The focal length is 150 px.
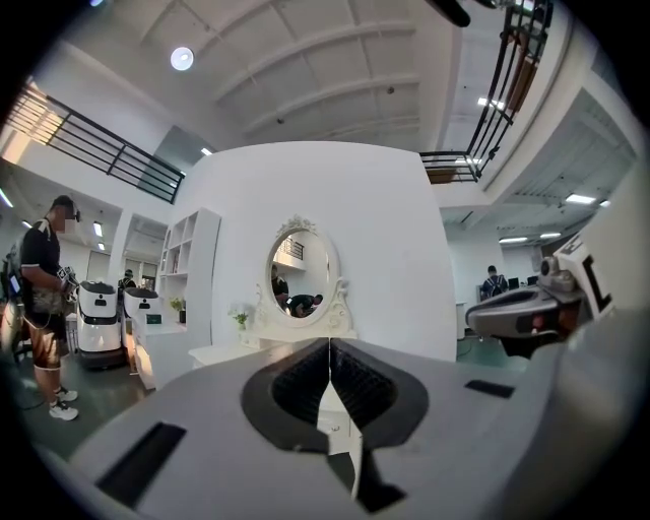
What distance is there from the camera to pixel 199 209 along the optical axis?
48.23 inches

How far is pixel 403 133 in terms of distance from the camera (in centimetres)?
376.4

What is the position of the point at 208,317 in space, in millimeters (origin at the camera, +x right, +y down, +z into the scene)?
(-1116, 541, 1194)

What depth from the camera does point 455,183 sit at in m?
2.017

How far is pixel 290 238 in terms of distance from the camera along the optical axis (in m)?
1.061

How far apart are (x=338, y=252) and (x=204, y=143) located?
494.6 cm

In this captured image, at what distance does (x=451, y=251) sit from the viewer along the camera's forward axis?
297.7 cm

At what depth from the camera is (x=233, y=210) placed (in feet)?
4.584

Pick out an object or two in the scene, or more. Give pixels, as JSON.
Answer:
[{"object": "oval mirror", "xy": [302, 272]}]

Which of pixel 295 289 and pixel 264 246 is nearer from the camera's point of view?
pixel 295 289

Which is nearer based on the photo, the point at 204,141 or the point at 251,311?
the point at 251,311

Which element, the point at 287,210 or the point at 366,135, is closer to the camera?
the point at 287,210

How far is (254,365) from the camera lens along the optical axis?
0.066 meters

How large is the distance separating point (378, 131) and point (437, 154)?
8.572ft

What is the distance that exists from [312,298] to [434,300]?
2.260 feet

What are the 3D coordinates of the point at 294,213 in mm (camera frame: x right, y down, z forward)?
(-242, -352, 1106)

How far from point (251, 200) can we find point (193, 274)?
87.8 centimetres

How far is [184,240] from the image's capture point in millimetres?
1257
